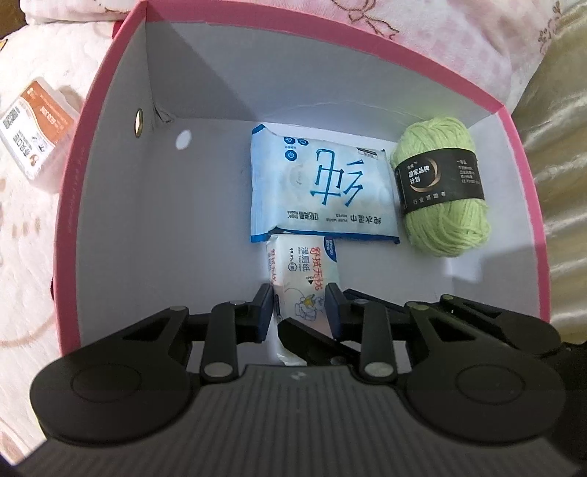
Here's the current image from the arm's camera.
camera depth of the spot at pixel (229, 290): 0.17 m
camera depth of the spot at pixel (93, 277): 0.08 m
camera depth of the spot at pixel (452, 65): 0.20 m
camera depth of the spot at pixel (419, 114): 0.20 m
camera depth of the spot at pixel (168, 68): 0.13 m
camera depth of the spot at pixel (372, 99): 0.18 m
